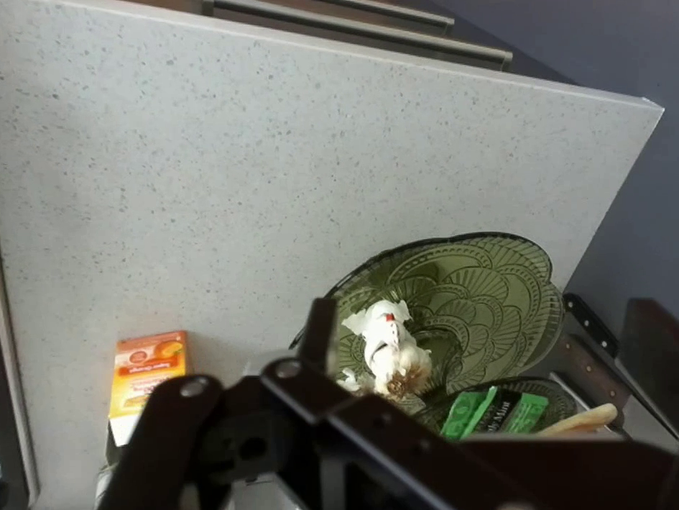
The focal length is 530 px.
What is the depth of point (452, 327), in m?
0.537
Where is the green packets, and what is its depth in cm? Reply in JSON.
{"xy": [465, 413], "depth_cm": 40.7}
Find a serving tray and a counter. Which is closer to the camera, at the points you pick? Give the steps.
Serving tray: at (511, 288), depth ~ 53.0 cm
Counter: at (202, 179), depth ~ 47.5 cm
Depths: 47.5 < 53.0
Closer: counter
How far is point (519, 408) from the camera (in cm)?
42.0
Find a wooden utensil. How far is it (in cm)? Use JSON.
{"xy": [579, 420], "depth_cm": 47.1}
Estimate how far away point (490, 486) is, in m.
0.074
